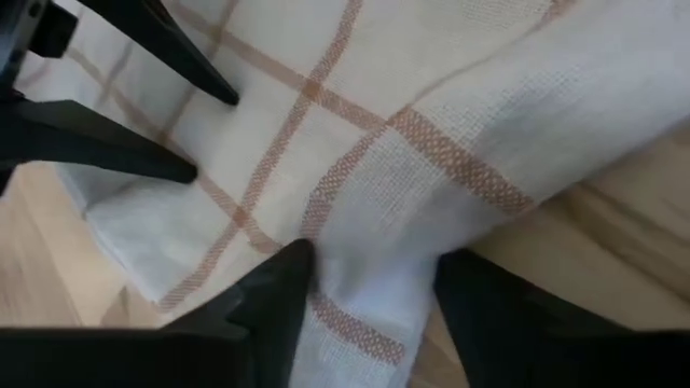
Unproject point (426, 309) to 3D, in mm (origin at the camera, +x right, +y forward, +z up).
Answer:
(25, 106, -34)

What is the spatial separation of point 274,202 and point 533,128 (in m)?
0.088

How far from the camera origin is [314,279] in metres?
0.114

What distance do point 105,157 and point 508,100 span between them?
14.6 cm

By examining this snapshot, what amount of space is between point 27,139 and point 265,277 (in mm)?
121

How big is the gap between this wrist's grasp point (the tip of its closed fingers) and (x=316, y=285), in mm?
22

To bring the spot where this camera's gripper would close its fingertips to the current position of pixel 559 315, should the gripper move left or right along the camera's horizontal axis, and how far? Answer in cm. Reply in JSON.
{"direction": "right", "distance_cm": 2.7}

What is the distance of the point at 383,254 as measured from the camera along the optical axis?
0.337ft

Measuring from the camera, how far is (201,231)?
0.147 metres

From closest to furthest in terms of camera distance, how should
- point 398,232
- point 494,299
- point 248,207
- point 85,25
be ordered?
point 494,299 → point 398,232 → point 248,207 → point 85,25

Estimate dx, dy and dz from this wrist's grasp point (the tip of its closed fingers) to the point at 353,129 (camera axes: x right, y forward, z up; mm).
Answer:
(-8, 13, 41)

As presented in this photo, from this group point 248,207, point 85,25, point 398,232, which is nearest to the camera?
point 398,232

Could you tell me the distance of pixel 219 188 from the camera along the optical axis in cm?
14.3

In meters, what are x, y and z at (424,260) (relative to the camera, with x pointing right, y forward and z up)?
(0.023, 0.103, -0.019)

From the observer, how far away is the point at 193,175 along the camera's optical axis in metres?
0.148

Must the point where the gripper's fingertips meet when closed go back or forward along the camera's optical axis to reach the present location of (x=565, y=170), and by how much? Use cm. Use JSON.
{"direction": "back", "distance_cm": 2.1}

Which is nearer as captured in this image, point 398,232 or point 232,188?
point 398,232

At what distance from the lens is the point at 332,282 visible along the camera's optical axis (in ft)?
0.360

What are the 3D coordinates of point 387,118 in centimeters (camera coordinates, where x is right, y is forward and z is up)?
(1.4, 11.6, 2.6)

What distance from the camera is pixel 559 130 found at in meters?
0.085

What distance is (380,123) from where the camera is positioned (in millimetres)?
117

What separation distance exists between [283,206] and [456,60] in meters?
0.076

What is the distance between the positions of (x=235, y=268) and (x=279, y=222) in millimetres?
25

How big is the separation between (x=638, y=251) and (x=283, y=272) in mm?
84

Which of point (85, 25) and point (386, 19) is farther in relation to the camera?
point (85, 25)

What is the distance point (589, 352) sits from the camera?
0.160 ft
